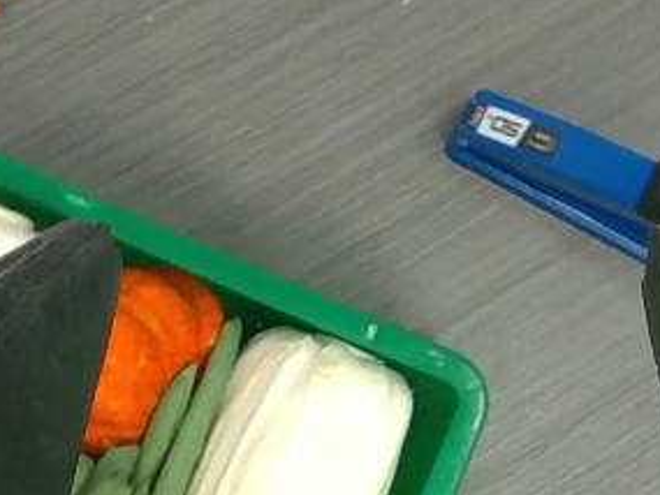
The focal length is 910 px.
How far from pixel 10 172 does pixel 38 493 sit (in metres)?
0.259

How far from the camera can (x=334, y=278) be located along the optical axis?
0.409 m

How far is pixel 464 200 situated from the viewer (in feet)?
1.341

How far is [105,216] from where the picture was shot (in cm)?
35.5

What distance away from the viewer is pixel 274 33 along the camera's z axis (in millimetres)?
421

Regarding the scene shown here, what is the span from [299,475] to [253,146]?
154mm

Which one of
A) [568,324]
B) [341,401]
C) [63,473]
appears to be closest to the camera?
[63,473]

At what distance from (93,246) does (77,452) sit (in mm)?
30

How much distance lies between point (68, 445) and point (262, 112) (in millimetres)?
298

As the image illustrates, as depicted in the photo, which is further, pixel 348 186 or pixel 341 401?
pixel 348 186

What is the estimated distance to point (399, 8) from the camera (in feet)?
1.375

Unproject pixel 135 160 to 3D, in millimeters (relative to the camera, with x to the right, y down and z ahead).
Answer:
(-88, -40, 420)

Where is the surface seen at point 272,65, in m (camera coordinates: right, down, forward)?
(-0.027, -0.085, 0.420)

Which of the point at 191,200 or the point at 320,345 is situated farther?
the point at 191,200

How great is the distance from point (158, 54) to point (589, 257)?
0.717 feet

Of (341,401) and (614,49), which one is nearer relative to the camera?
(341,401)

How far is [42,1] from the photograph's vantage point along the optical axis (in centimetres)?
43.0

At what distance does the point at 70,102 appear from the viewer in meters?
0.424

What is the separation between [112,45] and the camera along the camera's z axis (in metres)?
0.426

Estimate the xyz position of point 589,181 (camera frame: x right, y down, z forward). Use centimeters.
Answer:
(10.4, -2.6, 35.8)

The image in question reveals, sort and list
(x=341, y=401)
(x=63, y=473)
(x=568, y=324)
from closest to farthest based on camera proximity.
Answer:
(x=63, y=473) < (x=341, y=401) < (x=568, y=324)

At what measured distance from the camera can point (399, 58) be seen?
417 mm

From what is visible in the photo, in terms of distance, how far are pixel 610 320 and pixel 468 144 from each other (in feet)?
0.330
